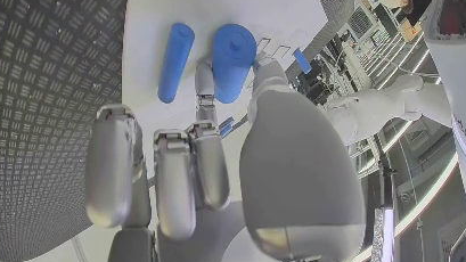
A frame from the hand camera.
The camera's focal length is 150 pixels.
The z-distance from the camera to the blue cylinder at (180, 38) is 8 centimetres.
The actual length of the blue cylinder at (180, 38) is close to 5 centimetres.
